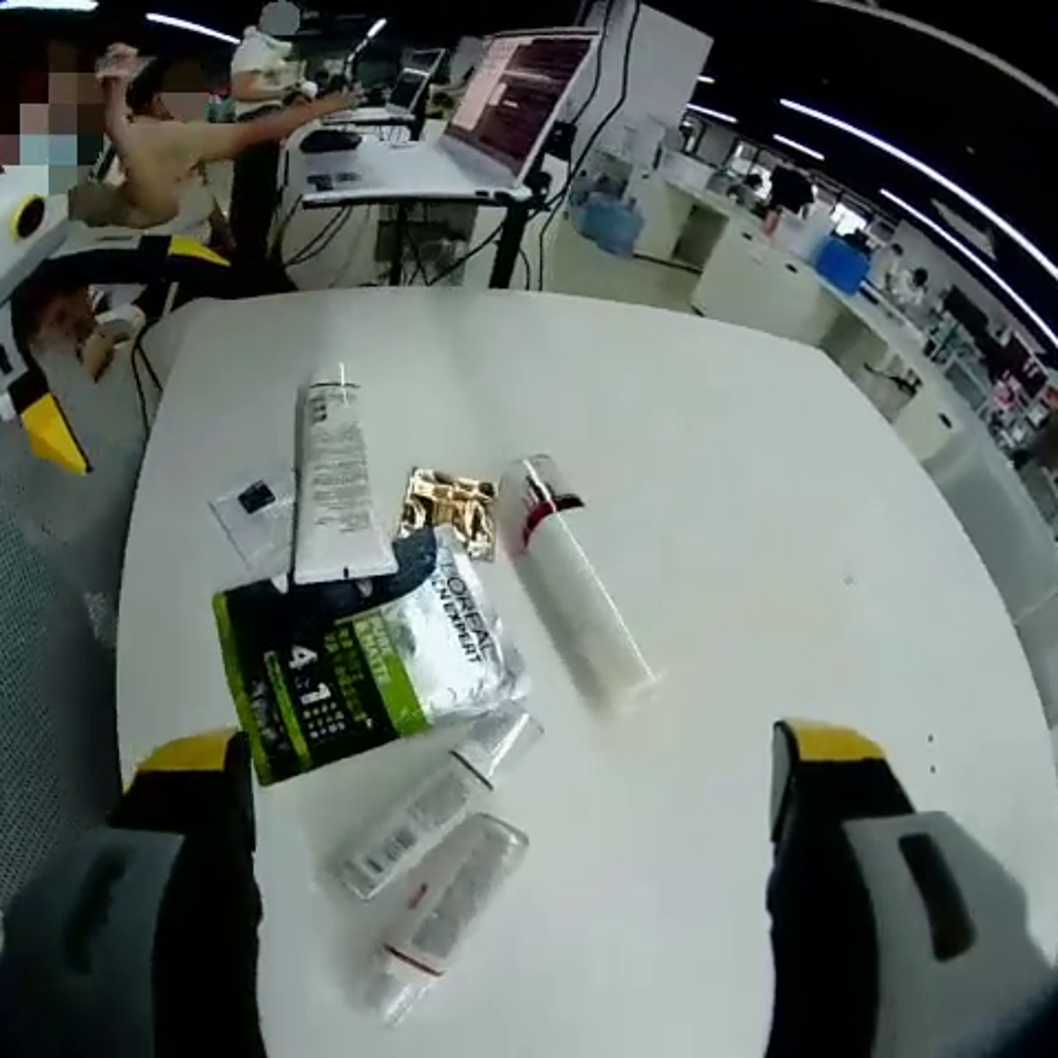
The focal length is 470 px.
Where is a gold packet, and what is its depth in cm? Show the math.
Location: (441, 497)
Edges: (405, 504), (495, 523)
Span in the image = √((495 - 405)² + (523 - 504)²) = 92 px
True span ≈ 6.2 cm
Distance = focal length · true span / span in the image = 470 · 6.2 / 92 = 31.7 cm
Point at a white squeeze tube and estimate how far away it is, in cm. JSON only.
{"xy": [344, 545], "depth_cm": 25.9}
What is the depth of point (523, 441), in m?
0.369
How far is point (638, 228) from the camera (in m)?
2.805
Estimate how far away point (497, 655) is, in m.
0.254
